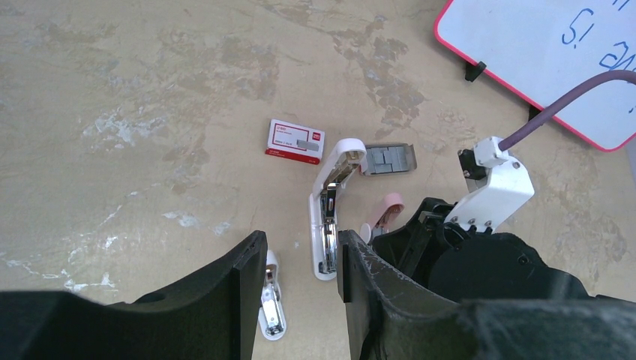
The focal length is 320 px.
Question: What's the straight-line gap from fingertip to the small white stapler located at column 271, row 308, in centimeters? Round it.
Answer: Straight-line range from the fingertips to the small white stapler located at column 271, row 308: 23 centimeters.

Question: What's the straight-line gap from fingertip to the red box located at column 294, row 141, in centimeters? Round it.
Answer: Straight-line range from the fingertips to the red box located at column 294, row 141: 25 centimeters.

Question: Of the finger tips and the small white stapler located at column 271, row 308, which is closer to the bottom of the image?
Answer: The small white stapler located at column 271, row 308 is closer to the bottom edge than the finger tips.

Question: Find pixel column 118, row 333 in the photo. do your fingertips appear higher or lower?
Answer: The fingertips are higher in the photo.

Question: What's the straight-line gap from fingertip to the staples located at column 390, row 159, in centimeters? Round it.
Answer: Straight-line range from the fingertips to the staples located at column 390, row 159: 31 centimeters.

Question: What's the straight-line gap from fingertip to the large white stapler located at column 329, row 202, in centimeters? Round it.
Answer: Straight-line range from the fingertips to the large white stapler located at column 329, row 202: 21 centimeters.

